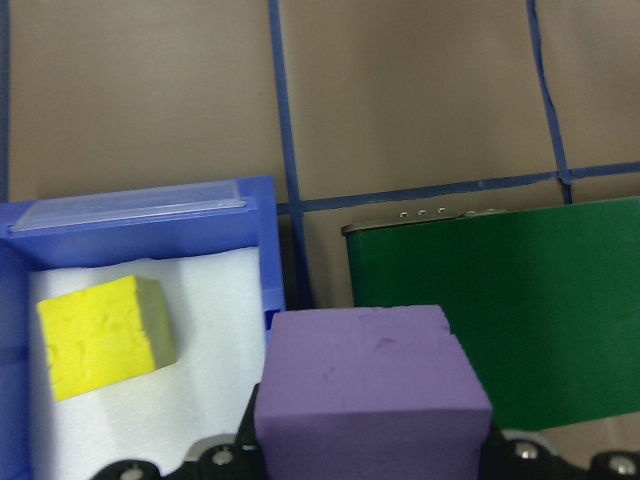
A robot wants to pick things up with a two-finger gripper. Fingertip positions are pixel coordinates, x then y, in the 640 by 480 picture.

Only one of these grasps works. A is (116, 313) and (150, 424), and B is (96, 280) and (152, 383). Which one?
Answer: B

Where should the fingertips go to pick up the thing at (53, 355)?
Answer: [[96, 271], [135, 400]]

